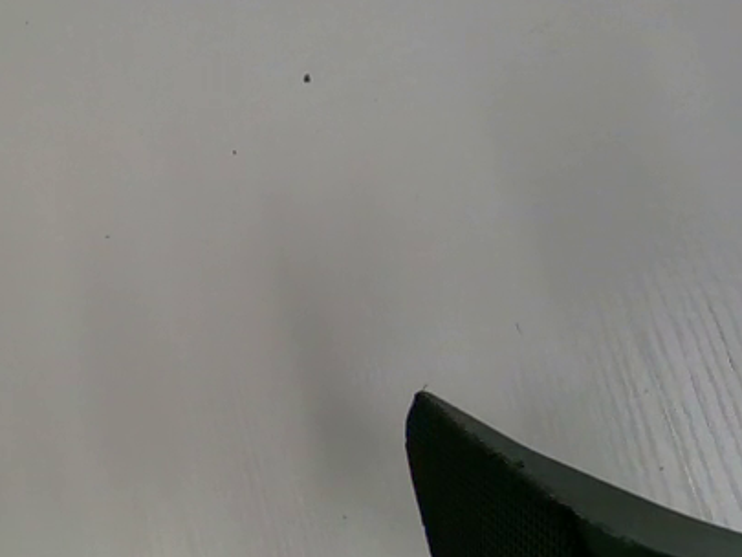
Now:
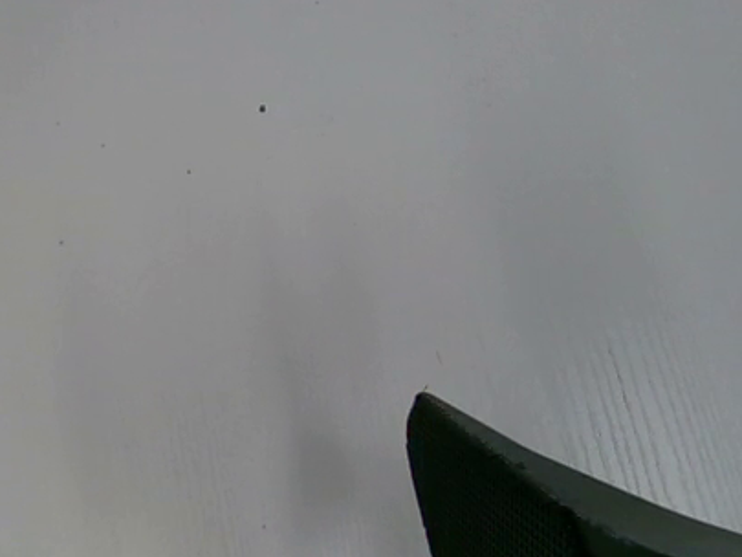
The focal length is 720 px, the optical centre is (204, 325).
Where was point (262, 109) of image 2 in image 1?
[306, 78]
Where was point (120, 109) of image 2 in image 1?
[155, 91]
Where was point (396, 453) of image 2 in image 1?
hidden
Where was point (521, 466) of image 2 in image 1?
on the gripper
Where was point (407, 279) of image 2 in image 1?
[478, 247]
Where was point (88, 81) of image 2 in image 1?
[119, 65]
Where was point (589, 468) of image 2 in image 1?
[694, 435]
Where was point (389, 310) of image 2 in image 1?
[461, 281]
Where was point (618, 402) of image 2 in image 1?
[722, 362]
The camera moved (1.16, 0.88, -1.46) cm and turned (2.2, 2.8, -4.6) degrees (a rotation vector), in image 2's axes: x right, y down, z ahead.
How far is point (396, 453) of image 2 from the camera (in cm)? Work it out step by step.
Same point in image 1: hidden, so can't triangulate
Depth by eye: about 32.3 cm
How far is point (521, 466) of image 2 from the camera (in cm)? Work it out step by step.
Same point in image 1: it moves with the camera, so can't triangulate
Depth by eye: about 10.2 cm
